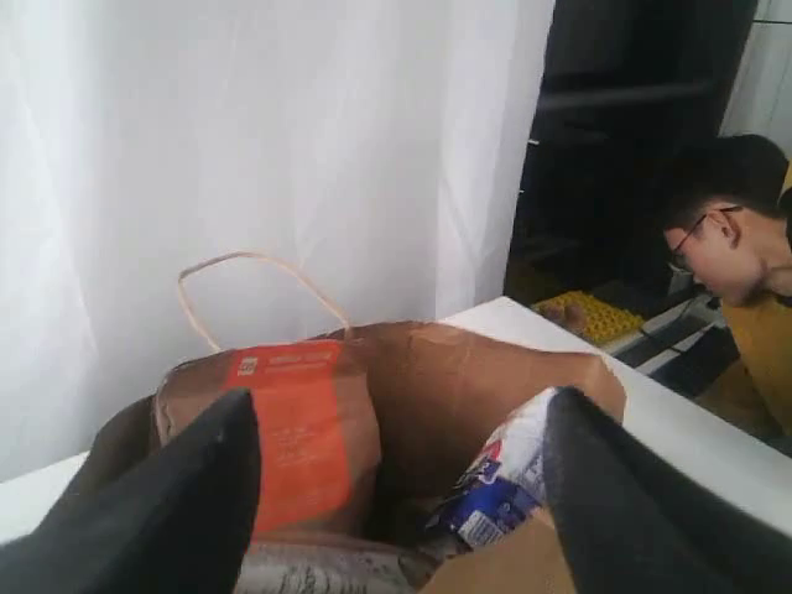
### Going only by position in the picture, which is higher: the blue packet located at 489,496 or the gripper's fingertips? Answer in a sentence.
The gripper's fingertips are higher in the picture.

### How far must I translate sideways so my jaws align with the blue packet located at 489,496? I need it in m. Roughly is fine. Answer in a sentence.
Centering the tool tip on the blue packet located at 489,496 calls for a sideways translation of 0.04 metres right.

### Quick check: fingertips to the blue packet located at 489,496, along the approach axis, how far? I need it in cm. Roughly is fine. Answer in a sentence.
Along where the gripper points, the separation between its tips and the blue packet located at 489,496 is 12 centimetres.

